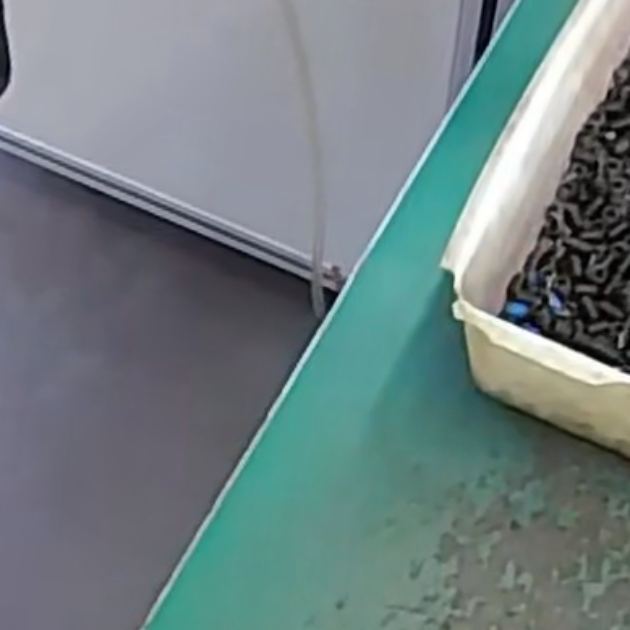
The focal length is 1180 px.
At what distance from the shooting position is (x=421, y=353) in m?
0.365

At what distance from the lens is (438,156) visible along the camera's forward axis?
0.419 m

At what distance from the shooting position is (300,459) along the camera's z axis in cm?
34.8

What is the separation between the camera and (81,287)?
1268 millimetres

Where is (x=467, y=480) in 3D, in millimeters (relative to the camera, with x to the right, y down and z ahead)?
(45, 49, 343)

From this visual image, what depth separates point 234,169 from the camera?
106.1 centimetres

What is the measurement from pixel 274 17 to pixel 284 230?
0.789 feet

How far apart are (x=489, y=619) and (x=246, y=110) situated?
73.3 centimetres

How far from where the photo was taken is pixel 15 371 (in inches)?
47.64

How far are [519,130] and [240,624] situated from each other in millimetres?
164

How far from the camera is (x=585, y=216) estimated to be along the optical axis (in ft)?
1.258

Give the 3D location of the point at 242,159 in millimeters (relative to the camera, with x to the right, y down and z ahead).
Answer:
(-63, -136, 1046)

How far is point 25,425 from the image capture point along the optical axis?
1.174 meters

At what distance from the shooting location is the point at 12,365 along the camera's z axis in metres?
1.214

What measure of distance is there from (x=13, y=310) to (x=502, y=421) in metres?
0.972

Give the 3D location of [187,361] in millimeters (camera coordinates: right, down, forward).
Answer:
(-130, 49, 1216)

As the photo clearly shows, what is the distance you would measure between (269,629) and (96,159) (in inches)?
34.42
